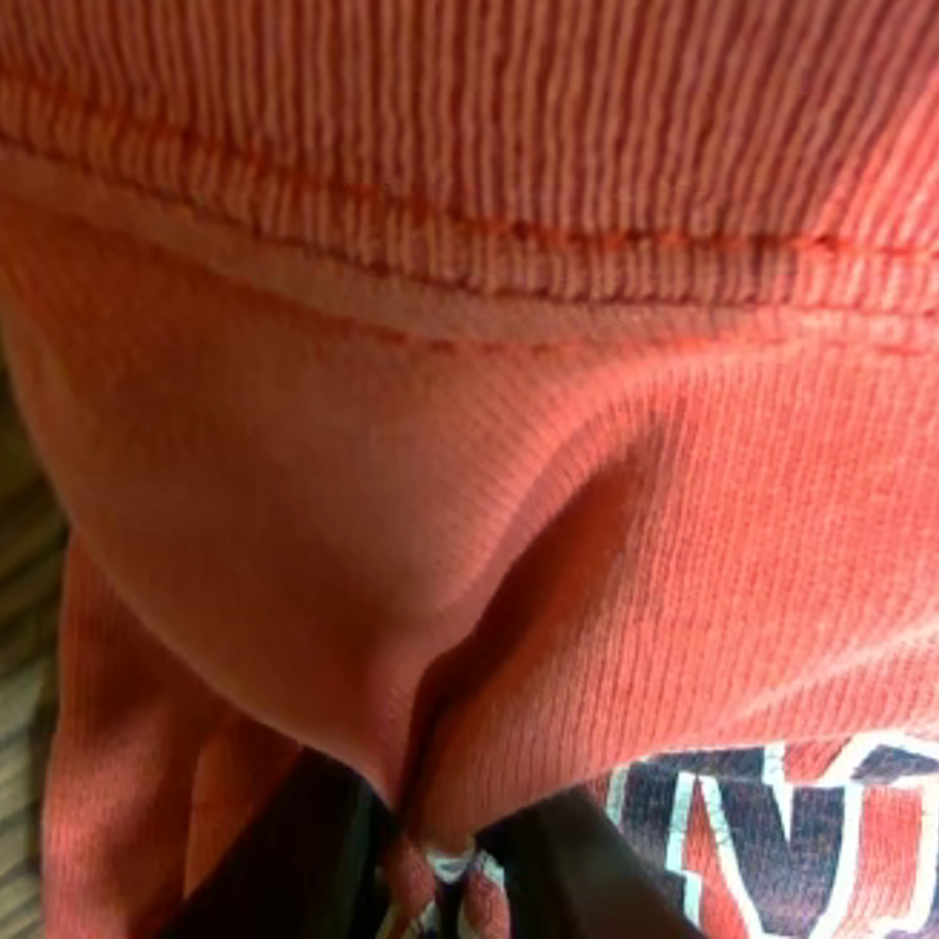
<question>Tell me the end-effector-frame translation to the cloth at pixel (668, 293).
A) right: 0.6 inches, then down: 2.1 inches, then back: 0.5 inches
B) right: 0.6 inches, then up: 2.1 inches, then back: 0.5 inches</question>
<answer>B</answer>
